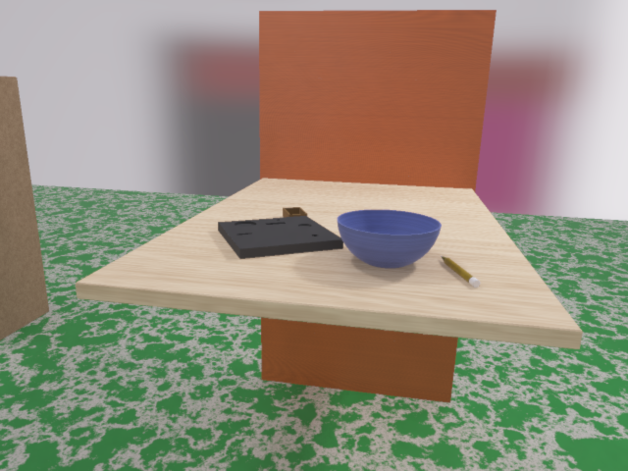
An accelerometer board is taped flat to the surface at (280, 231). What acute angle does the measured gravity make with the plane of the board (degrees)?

90°.

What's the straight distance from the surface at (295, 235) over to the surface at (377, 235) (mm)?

235 mm.

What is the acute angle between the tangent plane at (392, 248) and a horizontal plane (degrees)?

69°.

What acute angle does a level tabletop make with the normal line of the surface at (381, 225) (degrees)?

24°.

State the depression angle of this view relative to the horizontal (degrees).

16°.

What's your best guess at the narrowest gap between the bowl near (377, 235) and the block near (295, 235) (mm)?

27 mm.

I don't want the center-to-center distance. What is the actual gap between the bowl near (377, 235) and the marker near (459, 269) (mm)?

37 mm.

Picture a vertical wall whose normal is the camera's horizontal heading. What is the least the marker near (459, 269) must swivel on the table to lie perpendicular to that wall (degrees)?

9°.

